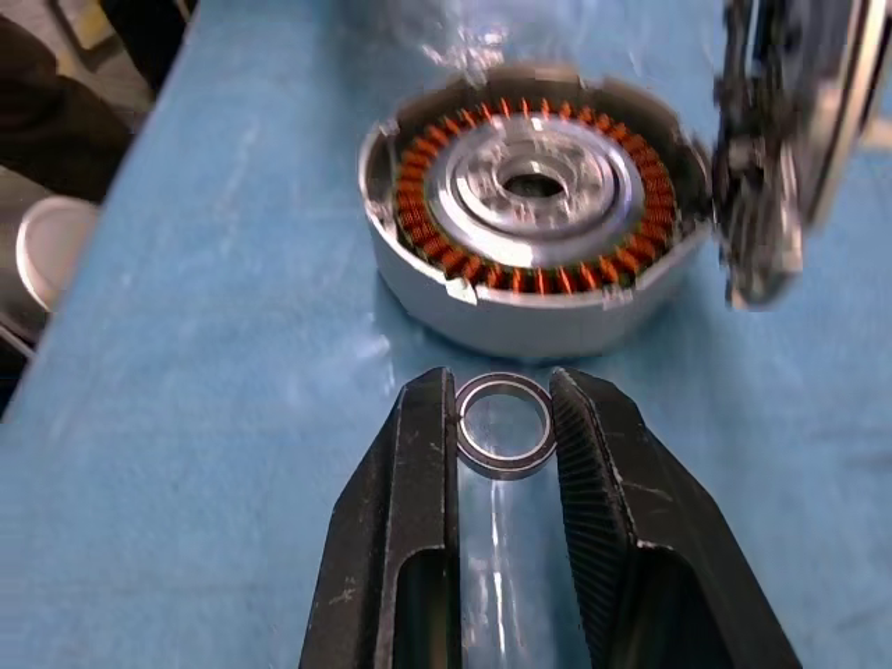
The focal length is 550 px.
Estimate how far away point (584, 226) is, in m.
0.136
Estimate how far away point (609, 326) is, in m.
0.130
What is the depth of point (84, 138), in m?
0.819
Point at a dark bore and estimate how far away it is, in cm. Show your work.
Position in the image: (531, 183)
Endpoints: (505, 185), (559, 185)
Span in pixels = 559 − 505 = 54 px
Real span ≈ 1.5 cm
Depth = focal length × real span / span in pixels = 550 × 1.5 / 54 = 15.3 cm
